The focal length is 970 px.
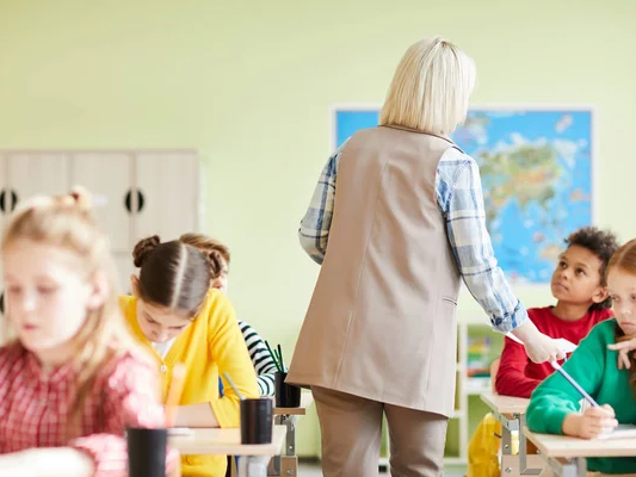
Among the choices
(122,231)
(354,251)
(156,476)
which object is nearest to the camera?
(156,476)

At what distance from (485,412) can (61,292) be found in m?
4.71

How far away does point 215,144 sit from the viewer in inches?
229

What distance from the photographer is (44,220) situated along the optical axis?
146cm

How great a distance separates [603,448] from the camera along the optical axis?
6.50 ft

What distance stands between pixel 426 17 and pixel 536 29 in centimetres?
66

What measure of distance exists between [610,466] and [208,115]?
396 cm

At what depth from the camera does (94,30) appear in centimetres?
585

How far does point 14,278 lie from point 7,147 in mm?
4684

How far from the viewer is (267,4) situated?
19.1ft

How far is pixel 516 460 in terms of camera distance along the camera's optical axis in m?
3.16

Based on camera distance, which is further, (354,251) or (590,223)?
(590,223)

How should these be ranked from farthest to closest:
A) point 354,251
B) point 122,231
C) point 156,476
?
point 122,231 > point 354,251 > point 156,476

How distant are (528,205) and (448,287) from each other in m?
3.57

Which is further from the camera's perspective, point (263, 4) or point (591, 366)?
point (263, 4)

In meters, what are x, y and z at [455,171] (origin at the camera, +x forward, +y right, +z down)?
(2.33, 0.33, -0.16)

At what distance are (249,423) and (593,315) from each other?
6.07ft

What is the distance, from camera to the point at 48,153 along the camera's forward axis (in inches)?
213

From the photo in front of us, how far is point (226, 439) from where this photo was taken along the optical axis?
2.19m

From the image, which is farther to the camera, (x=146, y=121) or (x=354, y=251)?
(x=146, y=121)

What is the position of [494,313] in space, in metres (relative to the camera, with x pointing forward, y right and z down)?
(2.44, 0.44, 0.19)

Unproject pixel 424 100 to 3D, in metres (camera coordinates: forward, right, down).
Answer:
(2.43, 0.27, -0.34)

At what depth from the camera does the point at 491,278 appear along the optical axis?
7.82 ft
